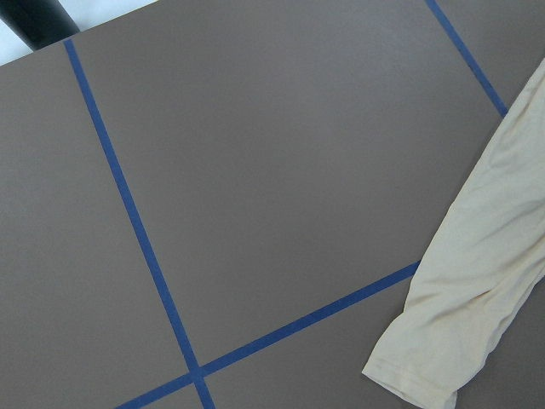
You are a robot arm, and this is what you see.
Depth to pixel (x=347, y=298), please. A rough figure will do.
Close to 38 centimeters.
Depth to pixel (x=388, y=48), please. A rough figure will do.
Close to 44 centimeters.
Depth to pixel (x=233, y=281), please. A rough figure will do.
Close to 39 centimeters.
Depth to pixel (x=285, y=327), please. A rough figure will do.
Close to 37 centimeters.
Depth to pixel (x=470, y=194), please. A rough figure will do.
Close to 40 centimeters.
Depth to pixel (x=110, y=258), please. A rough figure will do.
Close to 39 centimeters.
